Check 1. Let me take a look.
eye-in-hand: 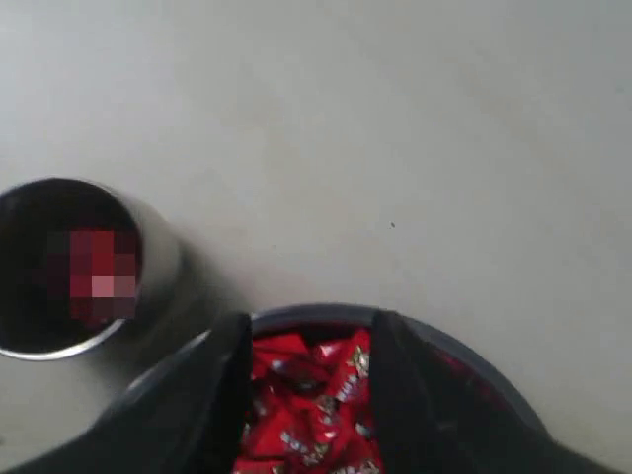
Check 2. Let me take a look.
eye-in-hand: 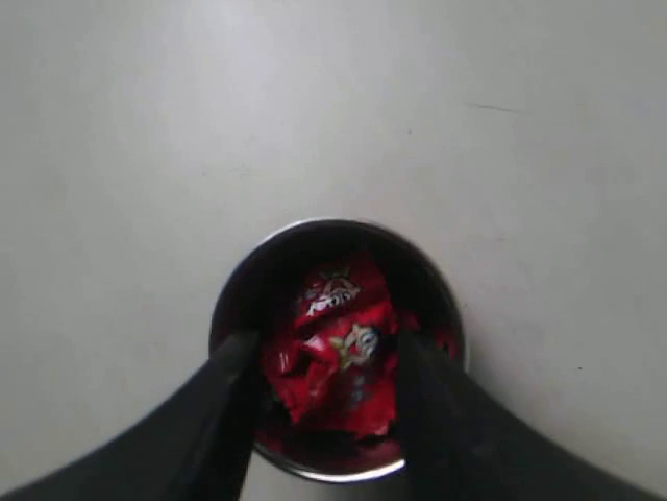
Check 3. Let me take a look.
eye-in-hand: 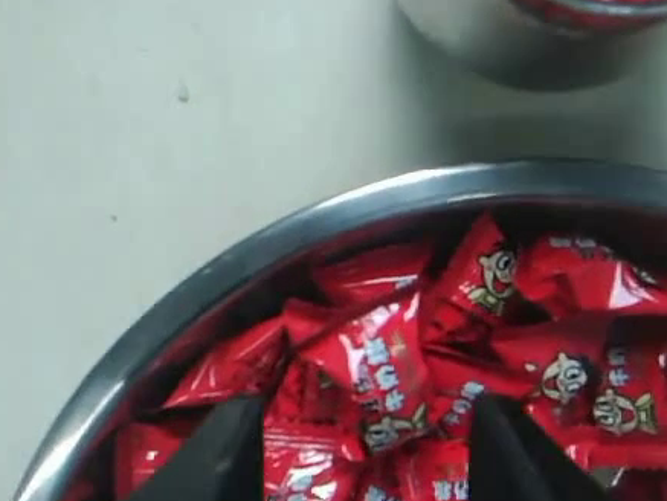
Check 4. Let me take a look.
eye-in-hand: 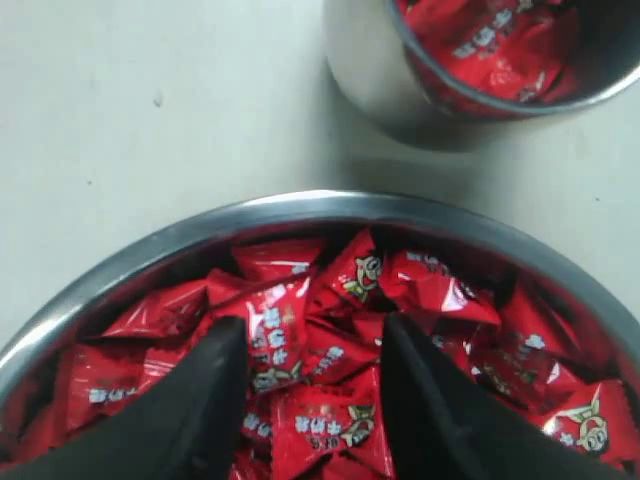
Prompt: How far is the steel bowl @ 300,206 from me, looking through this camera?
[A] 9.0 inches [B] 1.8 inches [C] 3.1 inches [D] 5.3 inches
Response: D

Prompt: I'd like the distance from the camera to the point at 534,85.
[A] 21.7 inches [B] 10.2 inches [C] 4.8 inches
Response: C

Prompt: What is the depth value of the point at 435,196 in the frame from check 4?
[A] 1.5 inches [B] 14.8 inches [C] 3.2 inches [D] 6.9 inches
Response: D

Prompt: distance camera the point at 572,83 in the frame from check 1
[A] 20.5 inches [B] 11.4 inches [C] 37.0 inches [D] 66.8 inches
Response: B

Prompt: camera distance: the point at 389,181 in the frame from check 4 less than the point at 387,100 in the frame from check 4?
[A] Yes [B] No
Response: B

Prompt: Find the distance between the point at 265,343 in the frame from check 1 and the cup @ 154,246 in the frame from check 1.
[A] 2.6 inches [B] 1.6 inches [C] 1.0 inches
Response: A

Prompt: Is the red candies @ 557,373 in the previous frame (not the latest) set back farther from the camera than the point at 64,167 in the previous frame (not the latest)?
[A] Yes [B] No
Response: B

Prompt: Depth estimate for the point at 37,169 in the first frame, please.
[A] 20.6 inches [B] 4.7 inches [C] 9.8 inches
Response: C

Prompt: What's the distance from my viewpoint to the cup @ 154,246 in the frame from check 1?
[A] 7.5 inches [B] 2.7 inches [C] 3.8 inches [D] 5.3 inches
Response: A

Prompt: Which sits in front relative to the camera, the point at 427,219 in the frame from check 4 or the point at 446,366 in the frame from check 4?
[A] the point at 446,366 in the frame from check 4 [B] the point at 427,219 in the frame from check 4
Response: A

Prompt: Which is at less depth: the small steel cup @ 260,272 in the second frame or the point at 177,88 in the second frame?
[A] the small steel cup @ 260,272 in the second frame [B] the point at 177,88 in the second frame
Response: A

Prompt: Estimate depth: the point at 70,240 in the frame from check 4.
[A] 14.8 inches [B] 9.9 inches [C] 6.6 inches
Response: C

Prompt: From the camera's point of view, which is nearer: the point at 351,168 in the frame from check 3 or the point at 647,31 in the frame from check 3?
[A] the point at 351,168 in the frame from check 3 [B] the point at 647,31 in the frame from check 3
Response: B

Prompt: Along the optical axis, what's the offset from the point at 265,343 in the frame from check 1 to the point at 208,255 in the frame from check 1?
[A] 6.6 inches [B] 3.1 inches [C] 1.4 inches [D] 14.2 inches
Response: C

